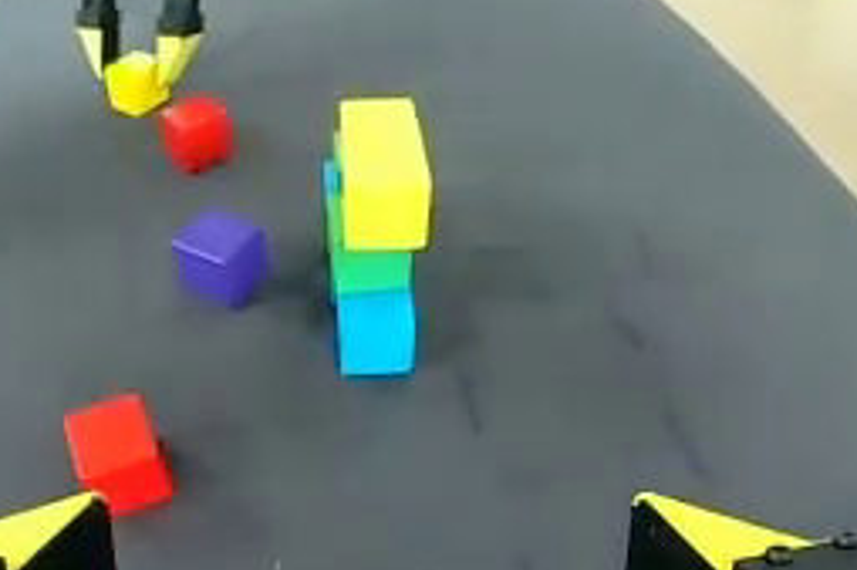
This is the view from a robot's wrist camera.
Toward the red cube at (x=116, y=450) in the image: is the yellow cube at (x=379, y=129) moved up or down? Down.
Going by the image alone, is the blue cube at (x=379, y=328) on the right or the left of the purple cube at (x=220, y=247)? Right.
To reach the blue cube at (x=379, y=328), which way would the red cube at (x=116, y=450) need to slide across the image, right or left? Right.
Which horizontal direction in the frame leads the purple cube at (x=220, y=247) to the yellow cube at (x=379, y=129)? Right.
